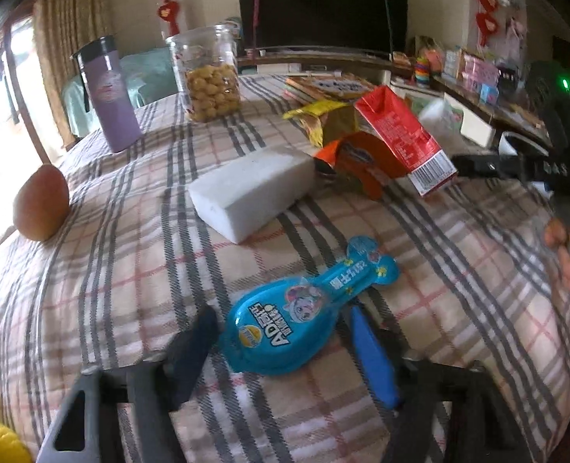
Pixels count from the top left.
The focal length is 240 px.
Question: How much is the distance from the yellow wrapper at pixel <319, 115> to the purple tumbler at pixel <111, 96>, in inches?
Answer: Around 12.1 in.

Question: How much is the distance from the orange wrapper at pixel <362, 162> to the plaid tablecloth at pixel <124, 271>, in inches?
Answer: Around 7.1 in.

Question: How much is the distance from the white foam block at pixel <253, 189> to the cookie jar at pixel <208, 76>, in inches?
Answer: Around 10.5 in.

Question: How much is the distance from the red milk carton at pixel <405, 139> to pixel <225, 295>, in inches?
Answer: Around 6.1 in.

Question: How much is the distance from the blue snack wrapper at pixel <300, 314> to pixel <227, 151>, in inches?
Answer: Around 7.9 in.

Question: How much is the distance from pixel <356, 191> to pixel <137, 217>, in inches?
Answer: Around 7.1 in.

